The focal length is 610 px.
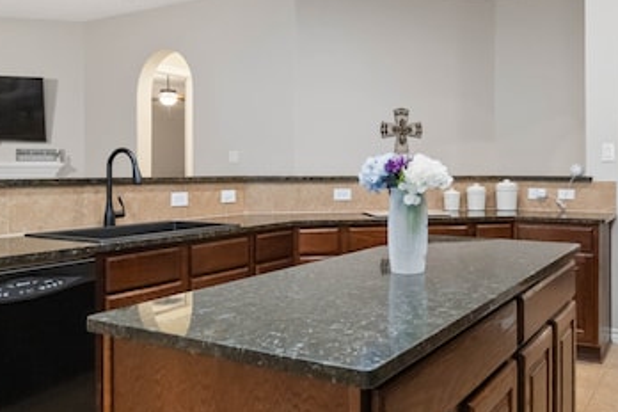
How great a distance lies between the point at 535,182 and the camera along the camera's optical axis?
4.15 meters

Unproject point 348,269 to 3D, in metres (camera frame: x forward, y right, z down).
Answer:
(1.89, 0.13, 0.19)

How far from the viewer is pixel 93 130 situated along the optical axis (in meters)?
6.95

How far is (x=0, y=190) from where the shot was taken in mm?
2836

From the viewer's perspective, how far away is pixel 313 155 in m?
5.24

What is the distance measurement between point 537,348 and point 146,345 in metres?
1.10

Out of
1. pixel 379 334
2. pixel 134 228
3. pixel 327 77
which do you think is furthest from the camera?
pixel 327 77

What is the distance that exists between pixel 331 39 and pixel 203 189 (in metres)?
2.00

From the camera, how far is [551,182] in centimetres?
405

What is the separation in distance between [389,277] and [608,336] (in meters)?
2.57

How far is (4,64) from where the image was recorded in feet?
22.5

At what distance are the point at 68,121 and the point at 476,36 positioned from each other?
178 inches

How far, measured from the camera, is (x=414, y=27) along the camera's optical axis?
17.5ft

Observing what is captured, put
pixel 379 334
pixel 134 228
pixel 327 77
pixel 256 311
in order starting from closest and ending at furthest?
pixel 379 334, pixel 256 311, pixel 134 228, pixel 327 77

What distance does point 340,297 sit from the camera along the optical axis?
149 cm

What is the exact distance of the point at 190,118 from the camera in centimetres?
614

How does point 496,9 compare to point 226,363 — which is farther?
point 496,9

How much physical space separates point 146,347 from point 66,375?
4.22ft

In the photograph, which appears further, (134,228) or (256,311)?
(134,228)

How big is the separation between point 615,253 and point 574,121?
185 centimetres

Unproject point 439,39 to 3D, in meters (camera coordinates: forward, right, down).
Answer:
(5.38, 1.19, -1.51)

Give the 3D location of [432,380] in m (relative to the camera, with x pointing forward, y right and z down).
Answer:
(1.16, 0.24, 0.33)

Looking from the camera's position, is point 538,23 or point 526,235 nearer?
point 526,235
